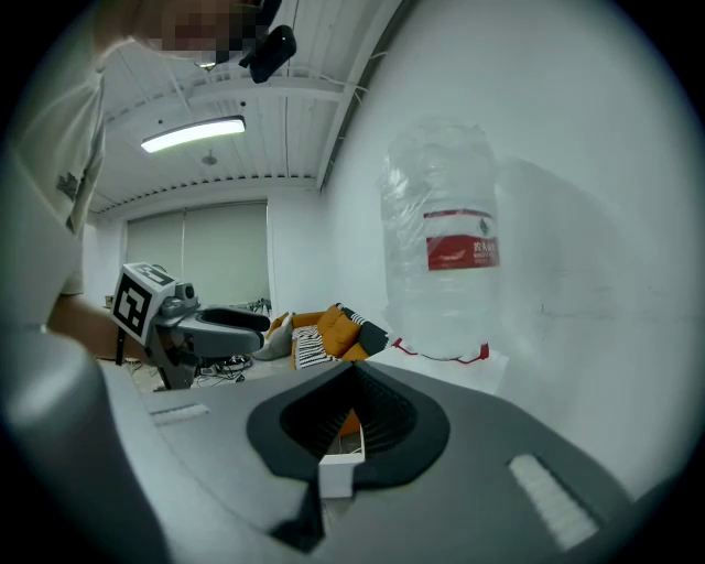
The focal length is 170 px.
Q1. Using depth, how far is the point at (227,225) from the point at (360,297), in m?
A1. 2.90 metres.

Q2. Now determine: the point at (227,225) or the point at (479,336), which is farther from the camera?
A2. The point at (227,225).

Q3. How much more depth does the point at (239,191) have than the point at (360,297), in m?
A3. 0.88 metres.

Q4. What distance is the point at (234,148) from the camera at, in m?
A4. 1.62 metres.

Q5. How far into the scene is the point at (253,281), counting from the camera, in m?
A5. 2.79 metres.

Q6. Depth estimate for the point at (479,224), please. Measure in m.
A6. 0.24 metres.

